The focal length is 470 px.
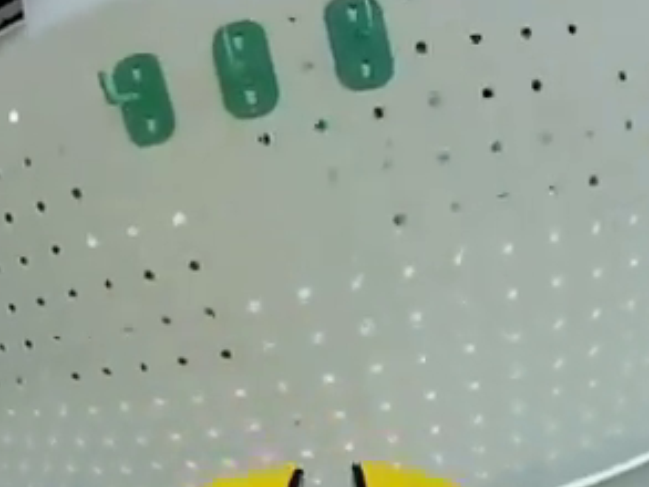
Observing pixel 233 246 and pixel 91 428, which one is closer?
pixel 233 246

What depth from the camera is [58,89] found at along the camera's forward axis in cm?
19.8

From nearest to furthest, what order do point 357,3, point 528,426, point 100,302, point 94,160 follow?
1. point 357,3
2. point 94,160
3. point 100,302
4. point 528,426

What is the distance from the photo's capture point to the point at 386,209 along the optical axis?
215mm

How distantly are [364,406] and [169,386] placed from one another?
0.11 meters

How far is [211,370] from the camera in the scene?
0.804ft

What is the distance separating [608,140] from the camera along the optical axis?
20.1 cm

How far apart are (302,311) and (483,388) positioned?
0.372 ft

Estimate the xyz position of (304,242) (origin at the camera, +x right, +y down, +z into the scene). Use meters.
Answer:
(-0.009, 0.000, 0.221)

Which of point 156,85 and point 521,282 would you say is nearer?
point 156,85

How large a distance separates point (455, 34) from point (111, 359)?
0.25 metres

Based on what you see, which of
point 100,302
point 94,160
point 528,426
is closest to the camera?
point 94,160

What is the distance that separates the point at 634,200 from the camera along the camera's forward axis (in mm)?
210

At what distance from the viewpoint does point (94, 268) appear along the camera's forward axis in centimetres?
22.8

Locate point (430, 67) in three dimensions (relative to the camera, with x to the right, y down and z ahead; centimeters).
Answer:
(4.7, -7.8, 19.4)

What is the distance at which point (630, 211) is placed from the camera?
212 mm

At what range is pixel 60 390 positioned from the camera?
255mm

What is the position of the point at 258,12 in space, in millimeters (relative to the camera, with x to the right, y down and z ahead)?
(-29, -103, 188)

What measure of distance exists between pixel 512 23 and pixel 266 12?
0.368ft

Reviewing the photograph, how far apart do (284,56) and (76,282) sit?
16.1cm

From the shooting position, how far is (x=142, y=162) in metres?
0.21

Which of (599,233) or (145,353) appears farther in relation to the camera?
(145,353)

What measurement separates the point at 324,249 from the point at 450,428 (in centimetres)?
13.5
